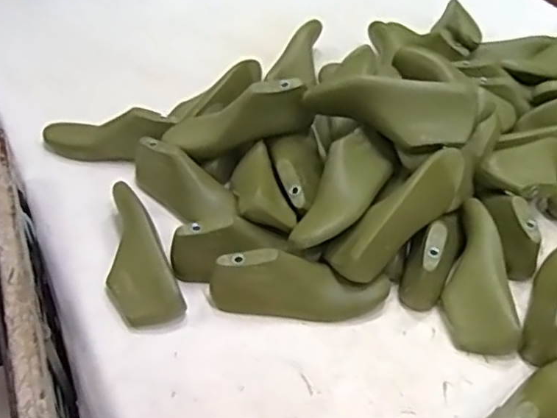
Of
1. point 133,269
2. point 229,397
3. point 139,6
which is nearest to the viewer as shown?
point 229,397

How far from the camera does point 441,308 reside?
2.610 feet

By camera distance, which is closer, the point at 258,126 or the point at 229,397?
the point at 229,397

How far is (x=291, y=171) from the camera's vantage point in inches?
34.21

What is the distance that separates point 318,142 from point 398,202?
0.23 m

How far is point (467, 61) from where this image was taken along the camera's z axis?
1163mm

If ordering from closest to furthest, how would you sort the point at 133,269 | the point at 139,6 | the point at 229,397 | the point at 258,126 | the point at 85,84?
1. the point at 229,397
2. the point at 133,269
3. the point at 258,126
4. the point at 85,84
5. the point at 139,6

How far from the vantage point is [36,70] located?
1189 mm

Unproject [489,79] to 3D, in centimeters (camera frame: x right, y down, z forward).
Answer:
(38.9, -23.2, 111.3)

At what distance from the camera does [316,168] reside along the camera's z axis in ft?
2.98

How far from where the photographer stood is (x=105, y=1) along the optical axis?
140.1 centimetres

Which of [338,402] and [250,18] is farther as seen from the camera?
[250,18]

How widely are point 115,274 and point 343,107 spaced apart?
41.2cm

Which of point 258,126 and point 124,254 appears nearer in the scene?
point 124,254

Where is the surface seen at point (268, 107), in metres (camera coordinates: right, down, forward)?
(-0.015, -0.151, 0.910)

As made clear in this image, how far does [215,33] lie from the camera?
57.69 inches

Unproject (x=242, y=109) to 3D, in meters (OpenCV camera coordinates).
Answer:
(-0.056, -0.149, 0.910)

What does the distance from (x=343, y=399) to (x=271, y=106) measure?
0.46 m

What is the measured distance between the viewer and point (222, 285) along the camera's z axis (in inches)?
30.51

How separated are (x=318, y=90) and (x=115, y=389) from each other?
1.674ft

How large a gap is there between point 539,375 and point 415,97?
413mm

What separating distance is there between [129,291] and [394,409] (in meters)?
0.38

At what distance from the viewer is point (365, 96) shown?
2.837 ft
